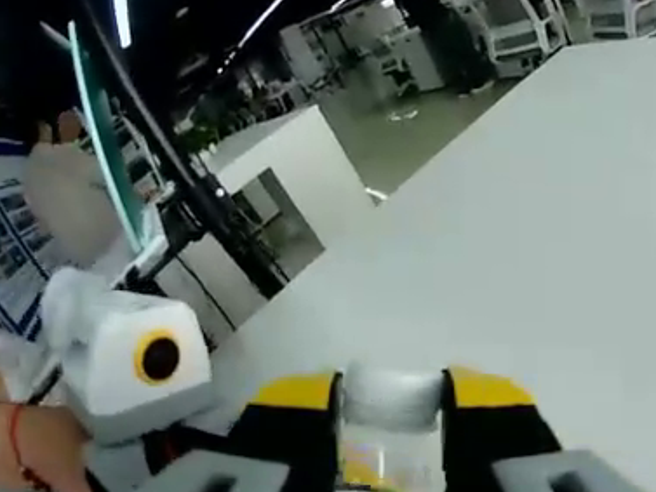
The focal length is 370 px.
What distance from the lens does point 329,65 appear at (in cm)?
501.8

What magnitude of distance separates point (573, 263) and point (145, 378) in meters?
0.287

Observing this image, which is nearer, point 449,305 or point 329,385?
point 329,385

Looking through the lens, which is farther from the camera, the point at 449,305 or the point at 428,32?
the point at 428,32

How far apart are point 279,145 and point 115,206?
1.510 metres

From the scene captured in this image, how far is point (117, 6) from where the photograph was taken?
2.279 m

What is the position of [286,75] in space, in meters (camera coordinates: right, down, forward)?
(-0.701, -2.544, 5.072)

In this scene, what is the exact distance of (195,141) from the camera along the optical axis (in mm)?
2584

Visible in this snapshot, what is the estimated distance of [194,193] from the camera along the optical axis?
18.89 inches

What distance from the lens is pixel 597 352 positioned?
0.172m

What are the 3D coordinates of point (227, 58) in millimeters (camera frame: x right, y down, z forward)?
(-1609, -2734, 4798)

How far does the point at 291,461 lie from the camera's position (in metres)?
0.066

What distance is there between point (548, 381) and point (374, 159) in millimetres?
2819

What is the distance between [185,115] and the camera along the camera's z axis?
15.813 feet

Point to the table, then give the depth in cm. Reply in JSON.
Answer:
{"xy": [649, 207], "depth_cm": 21.3}

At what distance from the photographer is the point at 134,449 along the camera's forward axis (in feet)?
0.448

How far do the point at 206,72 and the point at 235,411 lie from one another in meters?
5.493

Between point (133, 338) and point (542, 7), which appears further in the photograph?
point (542, 7)
